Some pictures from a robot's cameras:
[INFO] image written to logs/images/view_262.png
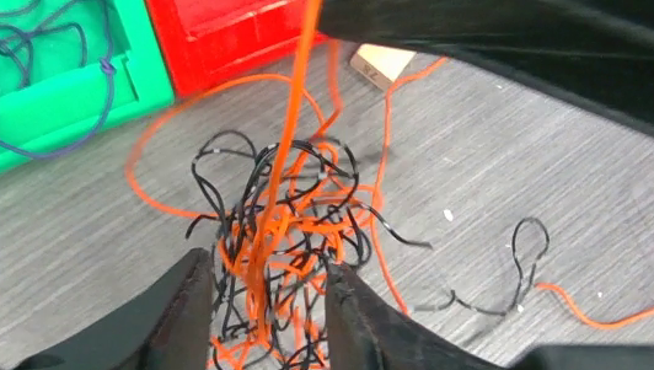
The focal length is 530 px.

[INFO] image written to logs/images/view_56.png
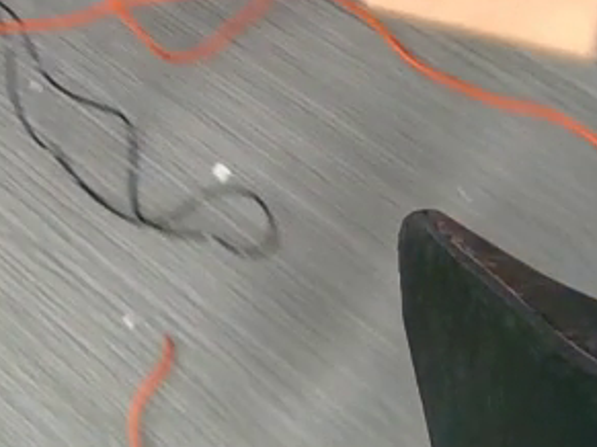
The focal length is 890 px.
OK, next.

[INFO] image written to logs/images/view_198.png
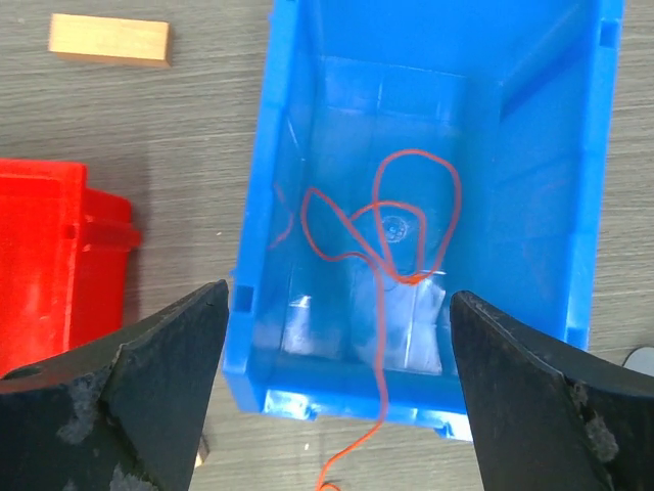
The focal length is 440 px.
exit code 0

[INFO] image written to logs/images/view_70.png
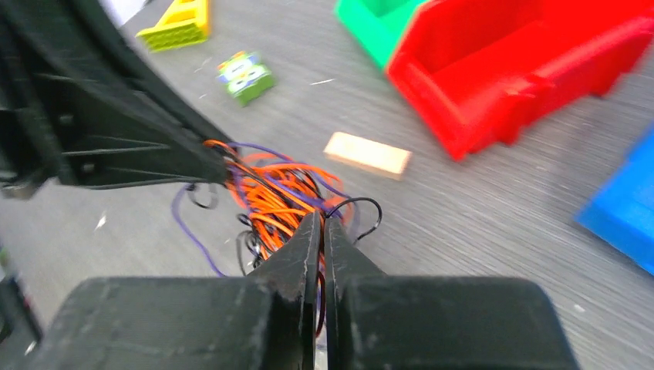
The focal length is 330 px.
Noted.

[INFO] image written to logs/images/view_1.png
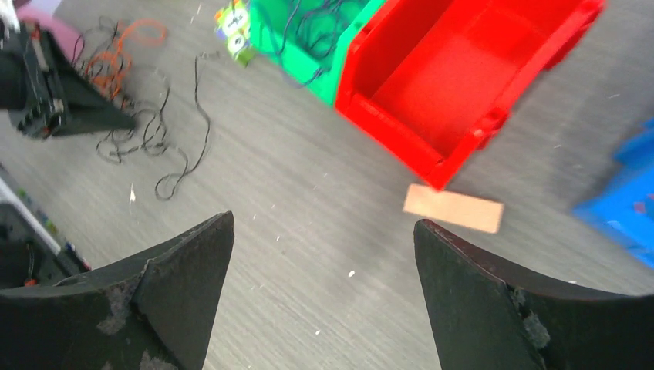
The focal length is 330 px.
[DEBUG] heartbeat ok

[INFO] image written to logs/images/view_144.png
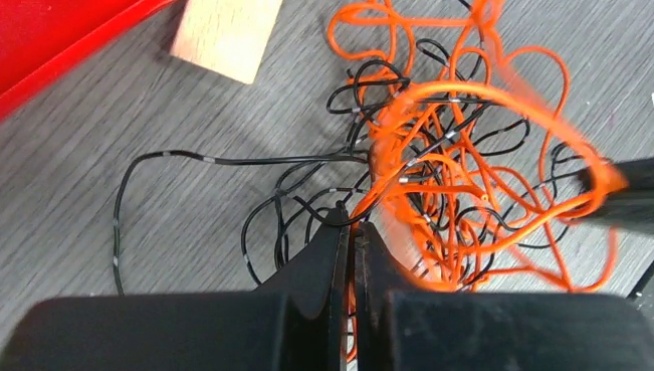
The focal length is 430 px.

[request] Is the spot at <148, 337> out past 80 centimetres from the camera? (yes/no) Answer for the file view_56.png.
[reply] No.
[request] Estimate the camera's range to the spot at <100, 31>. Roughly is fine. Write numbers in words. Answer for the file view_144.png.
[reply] Ten centimetres.
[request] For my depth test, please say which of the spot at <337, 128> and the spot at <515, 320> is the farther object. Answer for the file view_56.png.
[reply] The spot at <337, 128>.
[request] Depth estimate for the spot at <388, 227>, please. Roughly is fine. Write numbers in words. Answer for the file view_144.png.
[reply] Seventeen centimetres.
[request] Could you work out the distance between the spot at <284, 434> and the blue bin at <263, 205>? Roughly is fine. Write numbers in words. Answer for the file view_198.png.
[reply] Eighteen centimetres.
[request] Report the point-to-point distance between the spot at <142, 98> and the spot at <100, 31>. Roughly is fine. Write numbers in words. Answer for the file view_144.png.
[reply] Four centimetres.
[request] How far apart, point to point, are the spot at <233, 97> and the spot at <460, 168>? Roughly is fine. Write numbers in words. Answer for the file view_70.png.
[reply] Twenty-eight centimetres.
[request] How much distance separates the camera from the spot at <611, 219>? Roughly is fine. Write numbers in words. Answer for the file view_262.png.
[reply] Thirty-one centimetres.
